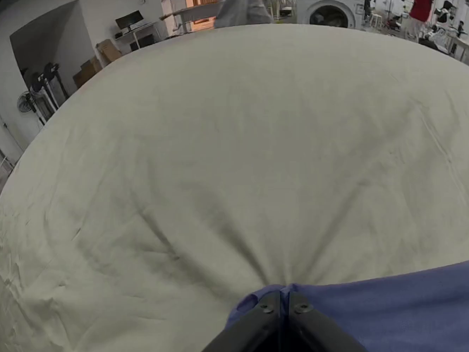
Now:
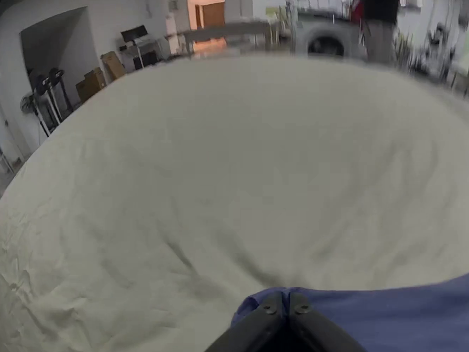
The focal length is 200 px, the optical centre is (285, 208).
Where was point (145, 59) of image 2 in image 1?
[141, 43]
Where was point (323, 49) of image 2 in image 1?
[326, 21]
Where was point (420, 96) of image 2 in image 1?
[432, 62]
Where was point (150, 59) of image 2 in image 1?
[147, 42]
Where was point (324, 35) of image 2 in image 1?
[327, 7]
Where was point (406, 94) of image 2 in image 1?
[417, 59]
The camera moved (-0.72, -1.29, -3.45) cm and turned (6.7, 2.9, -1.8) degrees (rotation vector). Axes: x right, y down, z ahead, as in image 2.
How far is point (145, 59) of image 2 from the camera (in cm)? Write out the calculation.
Same point in image 1: (141, 43)
Lens distortion: too large to triangulate
Depth: about 340.0 cm
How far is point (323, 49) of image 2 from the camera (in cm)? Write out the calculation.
Same point in image 1: (326, 21)
Lens distortion: too large to triangulate
Depth: about 150.2 cm
